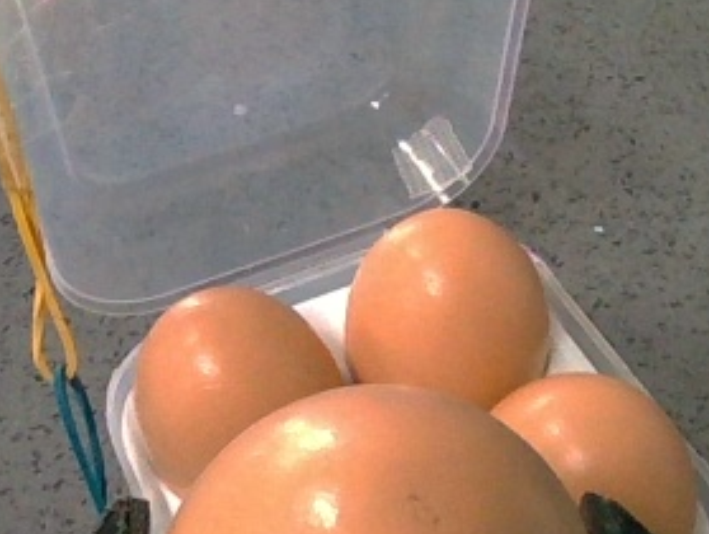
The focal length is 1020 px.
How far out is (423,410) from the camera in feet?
0.300

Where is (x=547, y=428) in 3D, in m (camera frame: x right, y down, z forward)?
(0.032, 0.027, 0.170)

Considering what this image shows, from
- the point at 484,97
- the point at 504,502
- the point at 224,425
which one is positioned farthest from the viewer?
the point at 484,97

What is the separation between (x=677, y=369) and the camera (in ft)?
0.821

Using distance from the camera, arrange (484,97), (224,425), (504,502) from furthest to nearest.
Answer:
(484,97) → (224,425) → (504,502)

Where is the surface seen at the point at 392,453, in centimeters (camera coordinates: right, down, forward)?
(0.3, 1.6, 8.6)

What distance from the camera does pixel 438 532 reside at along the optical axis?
8.1 cm

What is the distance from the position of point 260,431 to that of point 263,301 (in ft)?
0.321

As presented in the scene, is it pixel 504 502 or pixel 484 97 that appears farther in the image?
pixel 484 97

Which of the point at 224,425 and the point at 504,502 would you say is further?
the point at 224,425

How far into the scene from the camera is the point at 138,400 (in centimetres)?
18.4

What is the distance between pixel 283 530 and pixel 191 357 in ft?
0.324

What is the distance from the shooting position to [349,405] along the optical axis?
92 millimetres

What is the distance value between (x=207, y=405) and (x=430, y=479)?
0.317 ft

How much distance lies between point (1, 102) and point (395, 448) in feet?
0.332

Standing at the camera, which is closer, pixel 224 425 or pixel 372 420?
pixel 372 420

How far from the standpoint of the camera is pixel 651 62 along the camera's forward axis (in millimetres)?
337

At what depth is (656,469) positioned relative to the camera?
0.169 metres

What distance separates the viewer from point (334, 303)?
0.217m

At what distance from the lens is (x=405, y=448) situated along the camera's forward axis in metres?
0.086

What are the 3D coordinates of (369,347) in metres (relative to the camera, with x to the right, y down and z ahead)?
(0.003, 0.016, 0.197)

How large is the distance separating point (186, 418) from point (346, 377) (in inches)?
1.70

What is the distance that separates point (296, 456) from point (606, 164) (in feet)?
0.769
